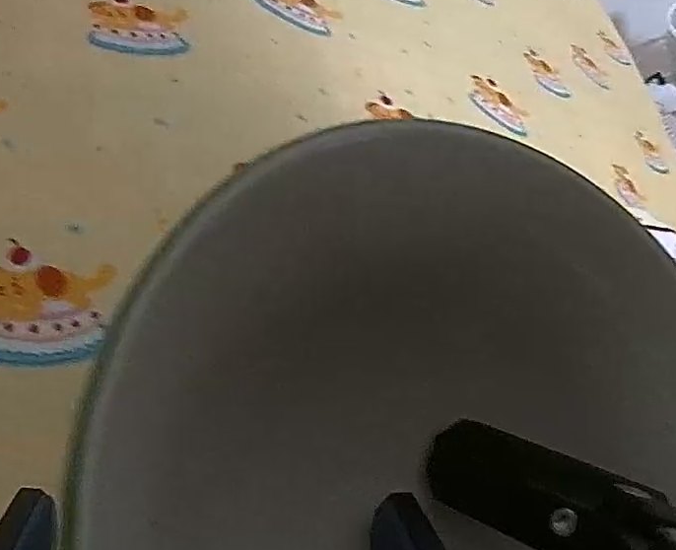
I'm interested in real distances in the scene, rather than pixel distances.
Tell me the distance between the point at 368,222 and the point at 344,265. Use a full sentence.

The vector from the point at 368,222 to the point at 344,265 has a length of 0.009m.

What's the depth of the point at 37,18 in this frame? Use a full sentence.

The range from the camera to the point at 37,18 is 0.182m.

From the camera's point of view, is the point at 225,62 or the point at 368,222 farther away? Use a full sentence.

Between the point at 368,222 and the point at 225,62, the greater distance from the camera belongs to the point at 225,62.

